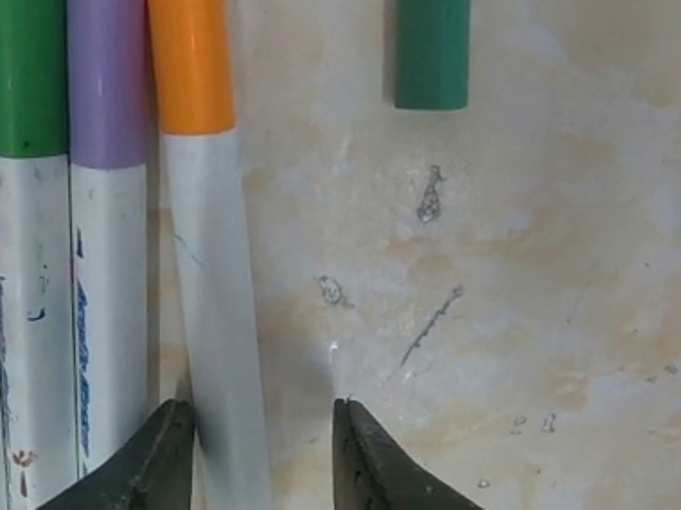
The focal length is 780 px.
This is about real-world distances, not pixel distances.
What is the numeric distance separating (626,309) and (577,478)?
1.55 inches

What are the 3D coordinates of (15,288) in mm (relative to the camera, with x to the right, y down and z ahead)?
(-54, 5, 124)

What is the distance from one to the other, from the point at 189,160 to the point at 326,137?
26 mm

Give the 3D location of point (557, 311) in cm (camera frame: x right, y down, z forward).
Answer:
(4.3, 1.2, 16.1)

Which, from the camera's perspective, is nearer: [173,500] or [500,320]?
[173,500]

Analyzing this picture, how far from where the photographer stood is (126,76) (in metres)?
0.122

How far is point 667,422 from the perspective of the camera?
17.5cm

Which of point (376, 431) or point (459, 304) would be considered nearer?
point (376, 431)

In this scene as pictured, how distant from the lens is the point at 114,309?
5.09 inches

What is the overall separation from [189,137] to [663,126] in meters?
0.091

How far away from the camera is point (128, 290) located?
0.130 metres

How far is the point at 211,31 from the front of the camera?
0.124 m

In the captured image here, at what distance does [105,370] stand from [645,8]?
4.58 inches

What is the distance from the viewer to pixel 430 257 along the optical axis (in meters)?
0.152

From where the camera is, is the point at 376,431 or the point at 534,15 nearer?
the point at 376,431

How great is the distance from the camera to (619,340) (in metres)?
0.166

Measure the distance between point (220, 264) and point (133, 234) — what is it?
0.016m

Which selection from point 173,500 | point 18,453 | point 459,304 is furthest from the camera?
point 459,304

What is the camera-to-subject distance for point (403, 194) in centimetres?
14.7

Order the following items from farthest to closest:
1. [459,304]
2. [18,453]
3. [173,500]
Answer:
1. [459,304]
2. [18,453]
3. [173,500]

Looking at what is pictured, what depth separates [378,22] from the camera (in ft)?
0.454

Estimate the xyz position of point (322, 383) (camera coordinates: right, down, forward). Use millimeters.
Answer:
(-4, 26, 153)
